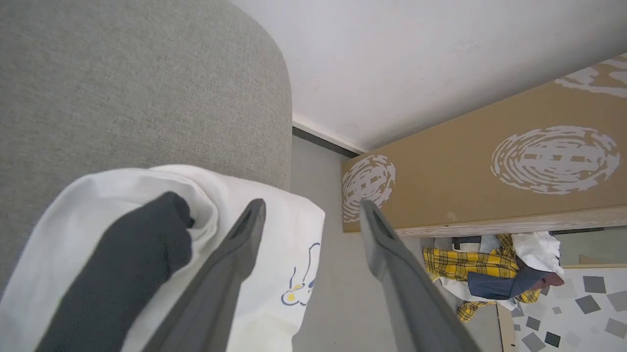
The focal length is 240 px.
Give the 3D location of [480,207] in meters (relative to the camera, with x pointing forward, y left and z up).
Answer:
(0.470, -0.336, -0.064)

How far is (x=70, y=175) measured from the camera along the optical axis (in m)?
0.14

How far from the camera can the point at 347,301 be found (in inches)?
27.48

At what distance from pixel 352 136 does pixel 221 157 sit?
23.52 inches

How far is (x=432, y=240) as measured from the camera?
1.06 metres

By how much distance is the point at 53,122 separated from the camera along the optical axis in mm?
137

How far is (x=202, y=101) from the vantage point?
0.686 ft

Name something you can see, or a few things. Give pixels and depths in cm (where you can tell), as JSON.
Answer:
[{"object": "grey fabric-covered worktop", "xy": [122, 73], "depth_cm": 17.0}, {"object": "black sleeve", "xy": [117, 263]}]

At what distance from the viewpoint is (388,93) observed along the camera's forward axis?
1.817ft

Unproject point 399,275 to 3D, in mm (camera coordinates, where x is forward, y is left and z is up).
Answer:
(72, -27, -31)

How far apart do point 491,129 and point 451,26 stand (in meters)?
0.23

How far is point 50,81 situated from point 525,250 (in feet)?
3.78

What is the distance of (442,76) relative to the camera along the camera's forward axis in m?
0.49

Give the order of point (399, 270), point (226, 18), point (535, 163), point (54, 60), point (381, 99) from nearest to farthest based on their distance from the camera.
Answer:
point (399, 270)
point (54, 60)
point (226, 18)
point (535, 163)
point (381, 99)

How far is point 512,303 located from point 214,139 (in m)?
1.22

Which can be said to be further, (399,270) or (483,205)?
(483,205)

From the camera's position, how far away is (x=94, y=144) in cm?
14.8

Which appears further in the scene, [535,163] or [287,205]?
[535,163]
